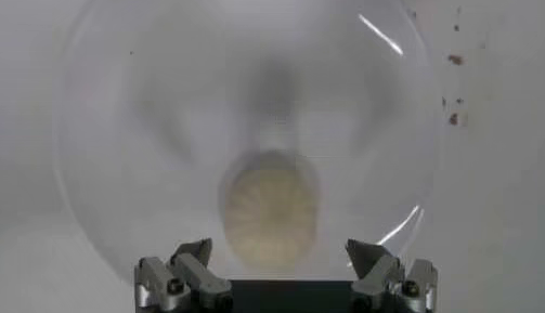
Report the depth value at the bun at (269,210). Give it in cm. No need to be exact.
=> 30
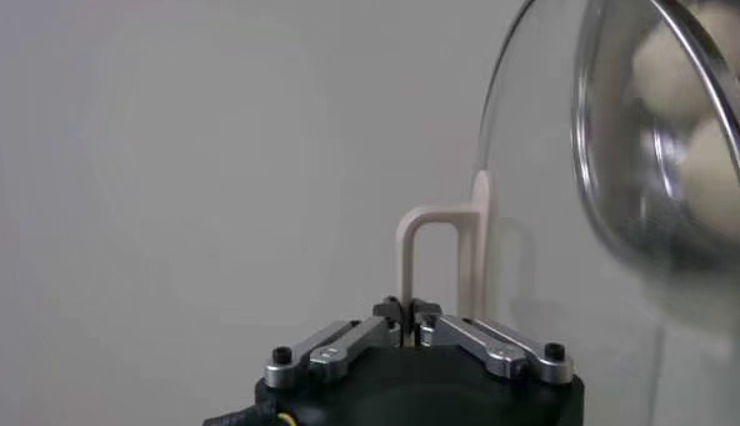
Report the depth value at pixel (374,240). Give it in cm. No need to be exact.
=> 57
